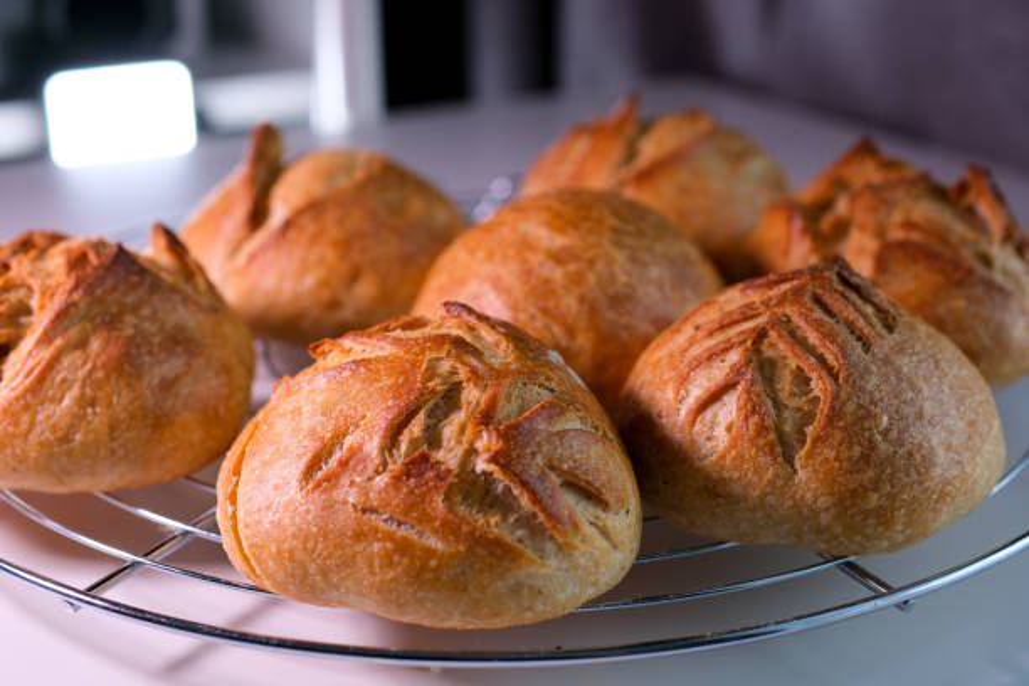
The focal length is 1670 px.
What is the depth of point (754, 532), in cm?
40.3
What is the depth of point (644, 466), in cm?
41.7
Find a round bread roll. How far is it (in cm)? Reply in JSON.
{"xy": [431, 478], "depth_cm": 37.4}
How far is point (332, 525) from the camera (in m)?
0.374
